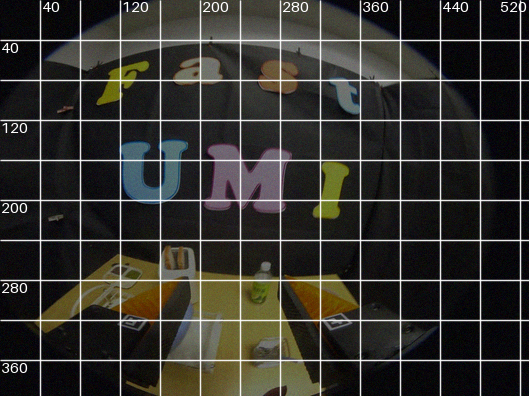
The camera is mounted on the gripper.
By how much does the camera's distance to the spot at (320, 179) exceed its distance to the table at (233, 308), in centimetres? 30.5
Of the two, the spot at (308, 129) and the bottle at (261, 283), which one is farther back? spot at (308, 129)
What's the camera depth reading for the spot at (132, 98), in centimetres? 55.8
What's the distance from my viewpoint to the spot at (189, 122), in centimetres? 65.1
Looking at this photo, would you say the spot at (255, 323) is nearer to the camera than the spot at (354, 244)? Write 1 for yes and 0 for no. 1
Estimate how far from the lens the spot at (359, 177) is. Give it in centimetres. 86.3
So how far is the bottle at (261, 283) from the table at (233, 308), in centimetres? 15.8
